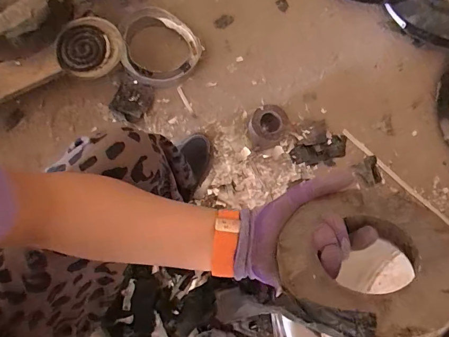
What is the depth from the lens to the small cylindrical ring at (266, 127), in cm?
84.1
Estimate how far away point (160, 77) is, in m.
0.868
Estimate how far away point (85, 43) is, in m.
0.742
